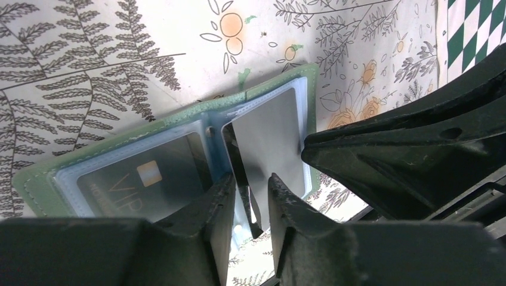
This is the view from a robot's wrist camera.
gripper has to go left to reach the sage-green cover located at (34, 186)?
yes
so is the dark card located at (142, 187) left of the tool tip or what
yes
